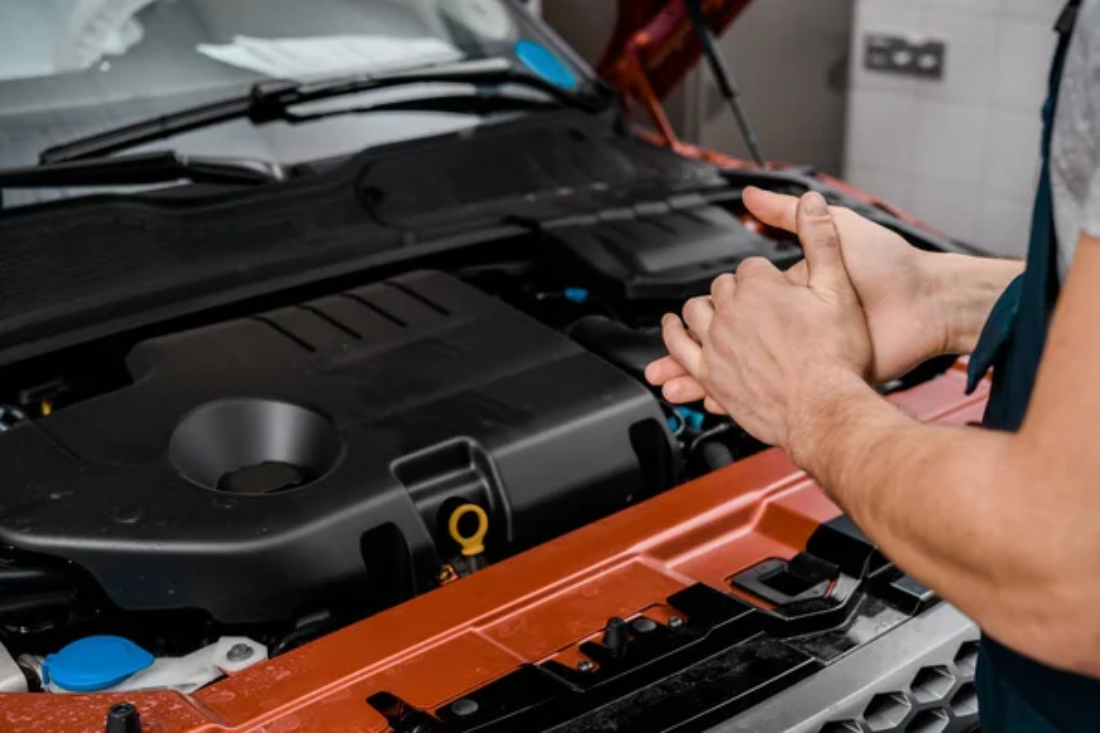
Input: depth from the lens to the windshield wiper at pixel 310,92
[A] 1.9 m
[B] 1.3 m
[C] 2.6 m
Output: [A] 1.9 m
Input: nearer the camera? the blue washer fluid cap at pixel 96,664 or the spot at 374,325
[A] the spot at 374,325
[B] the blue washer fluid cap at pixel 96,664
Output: [B] the blue washer fluid cap at pixel 96,664
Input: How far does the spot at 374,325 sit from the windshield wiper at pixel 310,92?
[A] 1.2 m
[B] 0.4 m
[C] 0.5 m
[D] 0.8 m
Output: [B] 0.4 m
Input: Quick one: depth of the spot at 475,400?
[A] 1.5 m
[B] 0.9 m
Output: [A] 1.5 m
